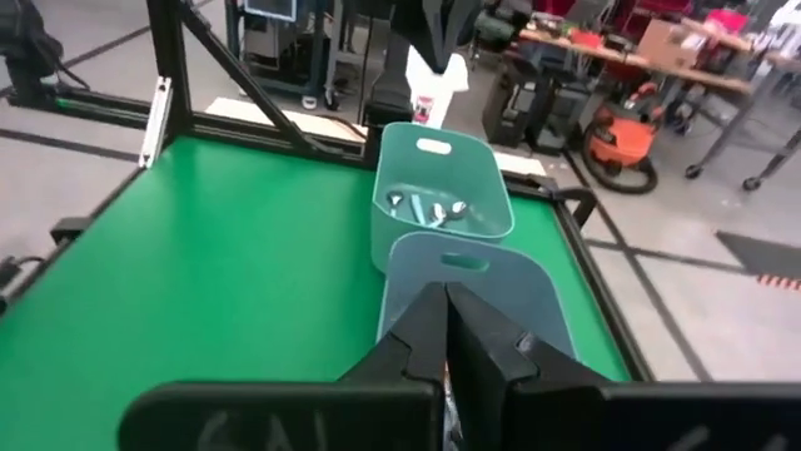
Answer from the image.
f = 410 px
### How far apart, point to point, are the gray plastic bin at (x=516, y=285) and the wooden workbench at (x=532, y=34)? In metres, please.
2.546 m

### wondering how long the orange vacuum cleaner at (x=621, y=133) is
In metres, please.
0.651 m

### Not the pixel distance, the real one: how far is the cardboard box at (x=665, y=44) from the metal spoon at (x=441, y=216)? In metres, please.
2.607 m

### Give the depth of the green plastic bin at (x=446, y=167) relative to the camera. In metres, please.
0.703 m

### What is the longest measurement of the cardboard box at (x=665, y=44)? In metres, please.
0.354 m

